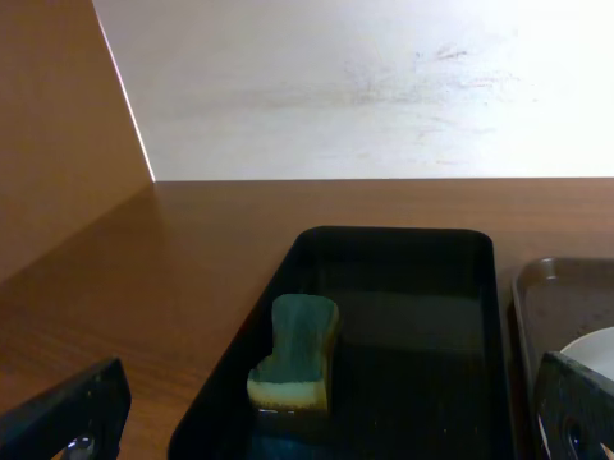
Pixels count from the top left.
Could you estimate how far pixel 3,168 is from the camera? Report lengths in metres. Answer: 0.516 metres.
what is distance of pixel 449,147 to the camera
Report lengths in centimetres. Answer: 56.6 centimetres.
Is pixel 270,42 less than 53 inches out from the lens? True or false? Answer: True.
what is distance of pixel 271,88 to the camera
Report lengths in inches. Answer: 23.6 inches.
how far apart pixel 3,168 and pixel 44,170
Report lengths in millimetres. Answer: 52 millimetres.
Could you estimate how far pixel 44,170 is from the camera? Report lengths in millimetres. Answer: 564 millimetres.
